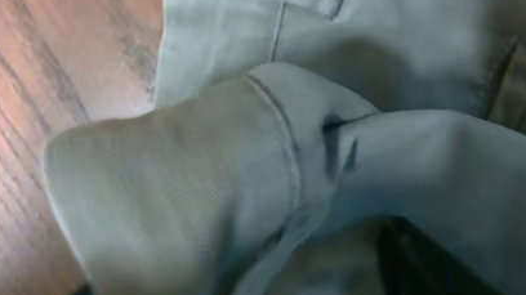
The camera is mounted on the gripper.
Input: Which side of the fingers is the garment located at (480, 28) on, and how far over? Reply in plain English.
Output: About 5.9 centimeters right, I think.
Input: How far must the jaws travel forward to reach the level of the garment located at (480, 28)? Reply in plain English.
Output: 4.8 centimeters more.
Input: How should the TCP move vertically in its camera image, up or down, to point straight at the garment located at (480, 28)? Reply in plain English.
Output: Up in the wrist-cam view.
